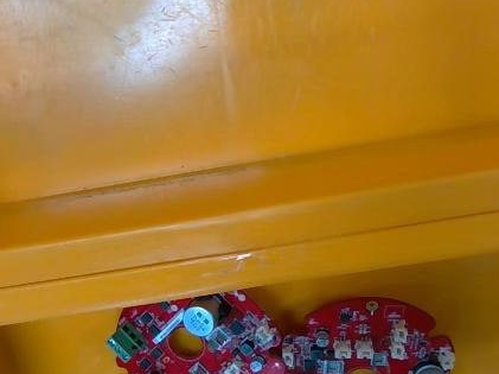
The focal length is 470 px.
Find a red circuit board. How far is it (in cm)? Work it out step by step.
Location: (391, 340)
Endpoints: (285, 366), (453, 358)
Apparent size = √((453 − 285)² + (366 − 358)²) = 168 px
Physical size ≈ 8.7 cm
Depth = focal length × physical size ÷ apparent size = 470 × 8.7 ÷ 168 = 24.3 cm
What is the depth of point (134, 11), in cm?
20.8
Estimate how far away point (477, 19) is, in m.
0.207
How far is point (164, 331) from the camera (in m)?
0.245
